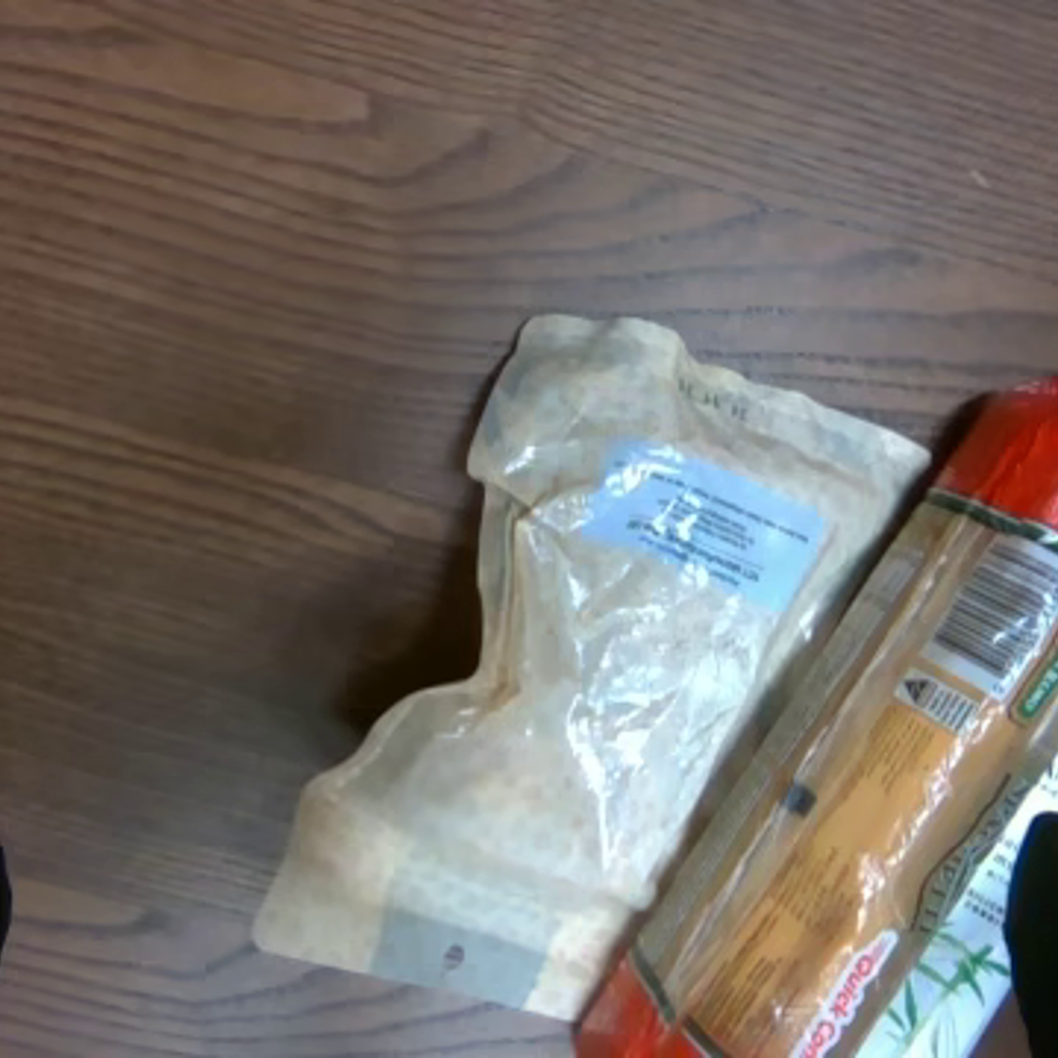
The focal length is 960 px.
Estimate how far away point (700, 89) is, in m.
0.31
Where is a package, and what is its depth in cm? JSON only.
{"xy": [695, 495], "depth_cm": 28.3}
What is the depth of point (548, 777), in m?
0.29
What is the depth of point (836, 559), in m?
0.30
